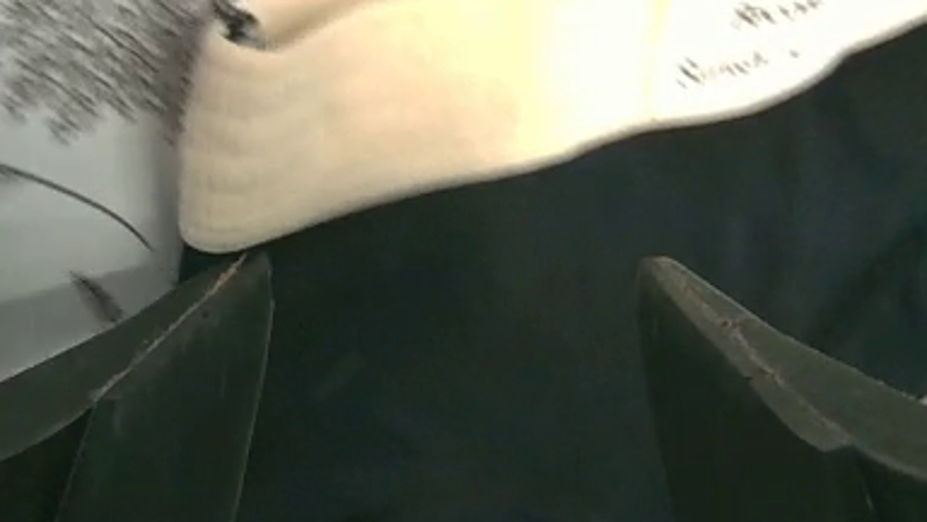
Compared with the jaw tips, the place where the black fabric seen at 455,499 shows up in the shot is lower.
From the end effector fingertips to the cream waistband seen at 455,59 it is 35 millimetres.
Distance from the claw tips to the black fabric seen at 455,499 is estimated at 85 millimetres.
